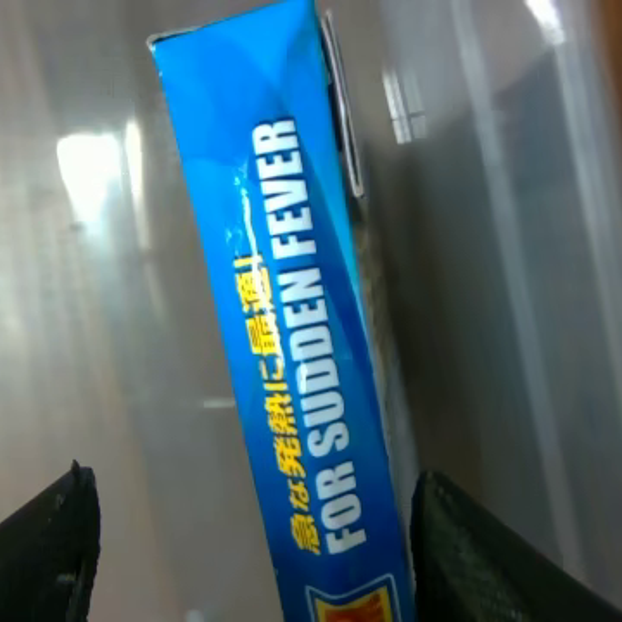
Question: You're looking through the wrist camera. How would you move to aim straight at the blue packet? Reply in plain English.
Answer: Needs 0.5 centimeters to the right and 4.6 centimeters up to point at the blue packet.

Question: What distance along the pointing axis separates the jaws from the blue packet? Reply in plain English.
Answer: 0.7 centimeters.

